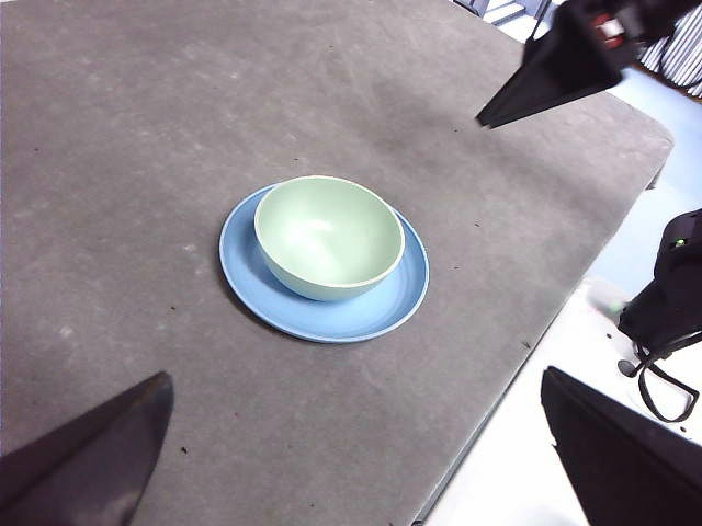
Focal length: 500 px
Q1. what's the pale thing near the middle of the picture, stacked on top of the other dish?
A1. a light green bowl

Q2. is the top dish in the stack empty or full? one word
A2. empty

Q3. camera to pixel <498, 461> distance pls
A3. approx. 16.0 inches

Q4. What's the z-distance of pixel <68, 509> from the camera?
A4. approx. 3.4 inches

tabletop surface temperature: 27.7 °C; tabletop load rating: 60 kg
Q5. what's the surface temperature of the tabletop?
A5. 27.7 °C

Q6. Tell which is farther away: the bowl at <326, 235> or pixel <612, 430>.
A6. the bowl at <326, 235>

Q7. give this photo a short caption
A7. green bowl on a blue plate

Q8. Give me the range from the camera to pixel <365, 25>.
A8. approx. 33.2 inches

